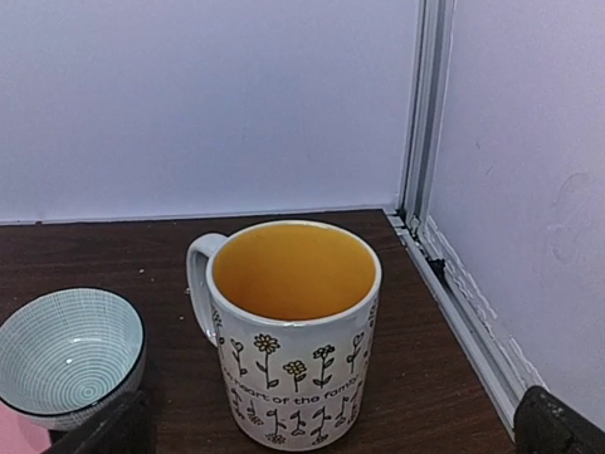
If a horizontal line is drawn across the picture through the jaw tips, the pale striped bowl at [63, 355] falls above it.
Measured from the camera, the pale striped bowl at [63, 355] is 25.2 centimeters away.
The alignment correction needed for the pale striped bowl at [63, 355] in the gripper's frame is 19.1 centimeters left and 12.2 centimeters down.
